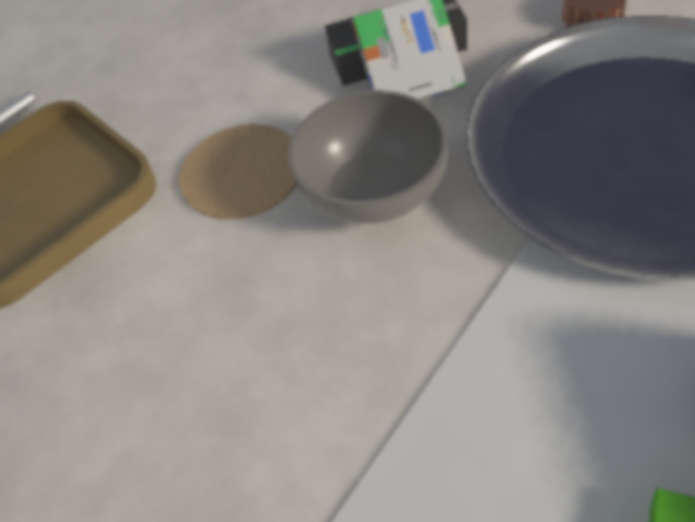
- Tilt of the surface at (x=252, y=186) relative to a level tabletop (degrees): 0
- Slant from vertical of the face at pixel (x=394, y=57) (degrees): 51
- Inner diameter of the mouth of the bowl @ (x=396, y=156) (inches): 3.9
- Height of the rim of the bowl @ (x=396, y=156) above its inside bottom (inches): 1.6
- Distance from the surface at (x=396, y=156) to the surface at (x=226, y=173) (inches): 4.9
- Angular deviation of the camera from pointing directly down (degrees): 38
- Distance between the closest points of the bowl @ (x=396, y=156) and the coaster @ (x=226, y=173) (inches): 0.8
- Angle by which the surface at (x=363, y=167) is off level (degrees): 1
